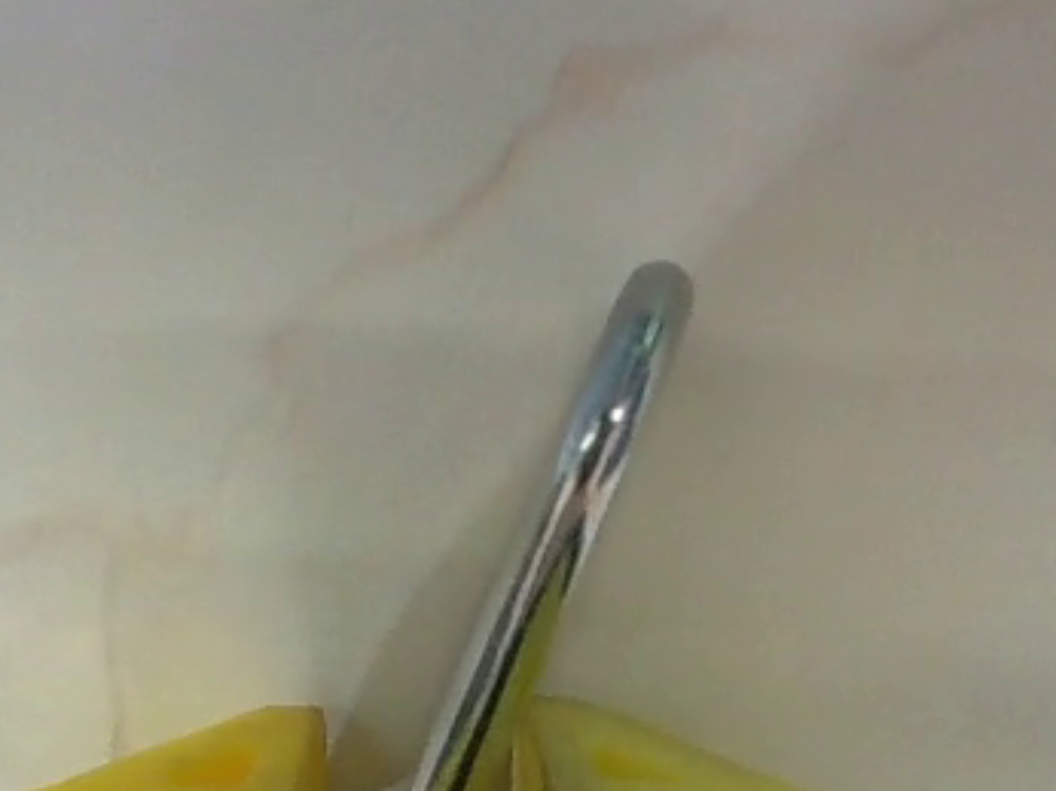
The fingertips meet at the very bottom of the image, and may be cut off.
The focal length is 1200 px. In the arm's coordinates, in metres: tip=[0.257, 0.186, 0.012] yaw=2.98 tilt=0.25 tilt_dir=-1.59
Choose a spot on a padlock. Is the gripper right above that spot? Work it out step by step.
Padlock: pixel (572, 502)
Spot straight below the gripper: (423, 765)
Offset right in the image: about 0.011 m
Offset up in the image: about 0.022 m
Image right, in the arm's axes = (cos(yaw), sin(yaw)) = (cos(2.98), sin(2.98)) = (-0.987, 0.161)
Image up, in the arm's axes = (-sin(yaw), cos(yaw)) = (-0.161, -0.987)
Move = offset right * image right + offset up * image up = 0.011 * (-0.987, 0.161) + 0.022 * (-0.161, -0.987) = (-0.014, -0.020) m
Target = tip + move = (0.257, 0.186) + (-0.014, -0.020) = (0.243, 0.166) m
Distance to move = sqrt((-0.014)^2 + (-0.020)^2) = 0.024 m
Lined up (within 0.02 m)? 0.024 >= 0.02, so no
